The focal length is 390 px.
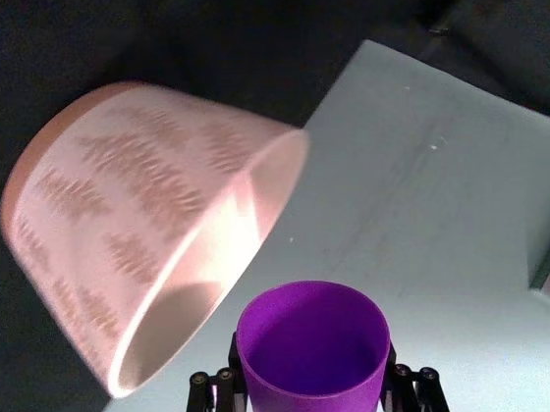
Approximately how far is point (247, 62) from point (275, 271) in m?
0.55

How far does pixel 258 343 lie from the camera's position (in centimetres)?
15.8

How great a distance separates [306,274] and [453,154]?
385 mm

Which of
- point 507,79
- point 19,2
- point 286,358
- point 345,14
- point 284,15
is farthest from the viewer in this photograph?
point 507,79

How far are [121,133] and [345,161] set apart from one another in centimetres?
68.6

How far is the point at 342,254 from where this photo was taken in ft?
2.48

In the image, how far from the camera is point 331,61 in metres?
0.43

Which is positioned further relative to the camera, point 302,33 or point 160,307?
point 302,33

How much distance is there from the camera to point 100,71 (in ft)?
0.51

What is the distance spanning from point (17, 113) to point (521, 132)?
34.88 inches

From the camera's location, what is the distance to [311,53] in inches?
14.31

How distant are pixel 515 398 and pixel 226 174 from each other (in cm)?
81.5

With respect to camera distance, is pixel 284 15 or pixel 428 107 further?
pixel 428 107

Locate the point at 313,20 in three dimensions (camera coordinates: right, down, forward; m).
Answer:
(0.032, -0.155, 0.318)

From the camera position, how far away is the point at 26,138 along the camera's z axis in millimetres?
144

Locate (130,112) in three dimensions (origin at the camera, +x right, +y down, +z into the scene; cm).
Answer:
(-5.4, -3.5, 14.4)

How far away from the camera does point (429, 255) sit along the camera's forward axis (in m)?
0.75

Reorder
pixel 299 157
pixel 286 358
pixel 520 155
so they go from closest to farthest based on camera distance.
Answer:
pixel 286 358 < pixel 299 157 < pixel 520 155

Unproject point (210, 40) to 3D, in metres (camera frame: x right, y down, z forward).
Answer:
(-0.035, -0.090, 0.208)

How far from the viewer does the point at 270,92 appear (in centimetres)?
32.9

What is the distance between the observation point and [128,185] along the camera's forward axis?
12.5 centimetres

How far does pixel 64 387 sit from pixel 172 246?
27.0 centimetres

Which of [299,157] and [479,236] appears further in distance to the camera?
[479,236]
